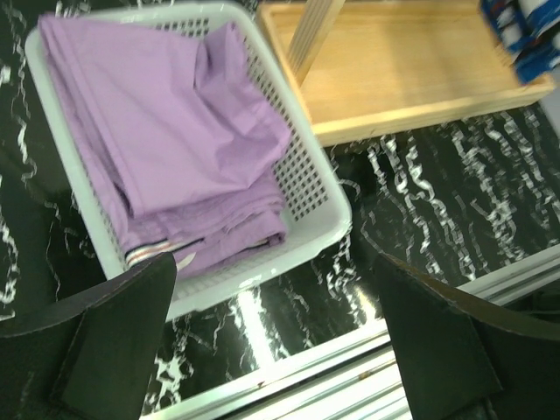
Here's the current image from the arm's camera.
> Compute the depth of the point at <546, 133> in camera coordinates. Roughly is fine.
About 71 cm.
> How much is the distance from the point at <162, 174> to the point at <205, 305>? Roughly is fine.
About 15 cm.
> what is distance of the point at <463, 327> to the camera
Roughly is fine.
About 8 cm.
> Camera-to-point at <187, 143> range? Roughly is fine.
About 41 cm.
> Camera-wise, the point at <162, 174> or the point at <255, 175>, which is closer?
The point at <162, 174>.
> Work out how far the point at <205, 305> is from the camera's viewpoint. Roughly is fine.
About 33 cm.
